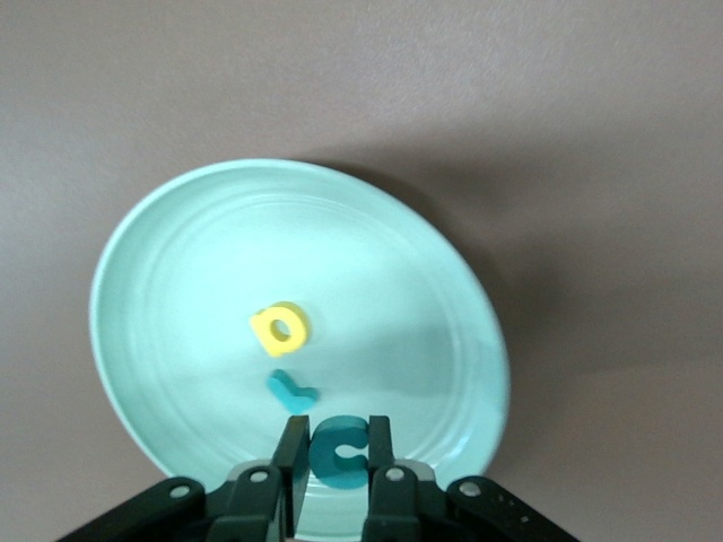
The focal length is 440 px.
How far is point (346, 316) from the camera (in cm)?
20.8
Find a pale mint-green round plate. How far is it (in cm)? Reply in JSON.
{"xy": [232, 239], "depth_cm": 20.5}
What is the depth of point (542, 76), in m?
0.166
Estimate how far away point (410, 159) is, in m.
0.185
